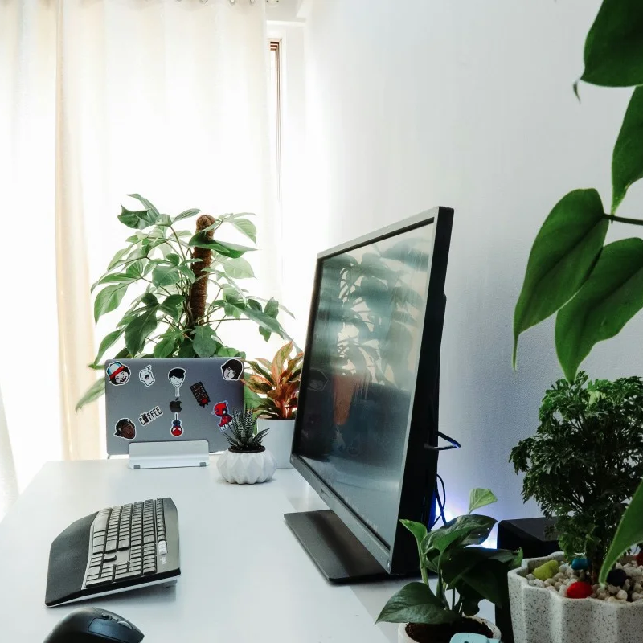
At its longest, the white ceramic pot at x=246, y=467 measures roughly 0.11 metres.
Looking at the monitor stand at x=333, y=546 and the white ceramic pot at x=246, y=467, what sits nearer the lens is the monitor stand.
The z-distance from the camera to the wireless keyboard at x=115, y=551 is 1.39 metres.
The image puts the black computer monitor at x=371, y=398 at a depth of 1.38 metres.
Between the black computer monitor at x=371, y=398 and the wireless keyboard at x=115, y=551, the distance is 0.40 metres.
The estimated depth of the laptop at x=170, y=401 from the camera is 2.13 metres.
